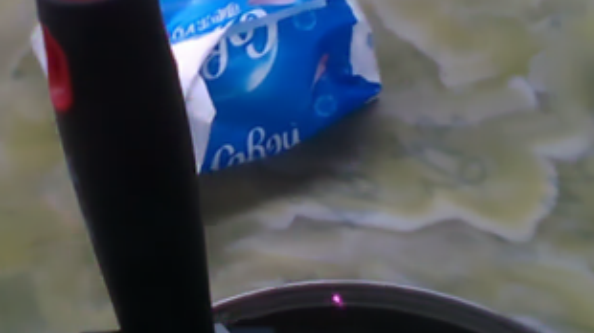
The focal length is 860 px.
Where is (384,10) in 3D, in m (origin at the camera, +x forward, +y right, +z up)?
(0.437, 0.043, 0.078)

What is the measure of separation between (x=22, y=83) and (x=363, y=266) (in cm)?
19.1

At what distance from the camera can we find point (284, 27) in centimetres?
38.2

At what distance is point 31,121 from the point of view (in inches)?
16.63

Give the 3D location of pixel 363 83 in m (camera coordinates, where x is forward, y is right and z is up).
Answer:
(0.405, 0.030, 0.039)

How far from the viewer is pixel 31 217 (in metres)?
0.416

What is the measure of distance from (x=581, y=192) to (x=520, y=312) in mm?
64

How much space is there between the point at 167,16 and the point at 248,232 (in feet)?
0.363

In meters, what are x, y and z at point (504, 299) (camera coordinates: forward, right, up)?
(0.420, 0.094, -0.060)

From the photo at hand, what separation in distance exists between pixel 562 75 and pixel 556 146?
35mm

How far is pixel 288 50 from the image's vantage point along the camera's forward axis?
1.259ft

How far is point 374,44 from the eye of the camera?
1.425ft

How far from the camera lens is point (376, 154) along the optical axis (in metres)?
0.427

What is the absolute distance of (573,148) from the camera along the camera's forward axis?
0.430m

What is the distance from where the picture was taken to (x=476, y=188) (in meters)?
0.426

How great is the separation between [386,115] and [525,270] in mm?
95

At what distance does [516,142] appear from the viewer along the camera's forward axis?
0.429 m

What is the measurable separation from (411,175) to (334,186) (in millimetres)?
37
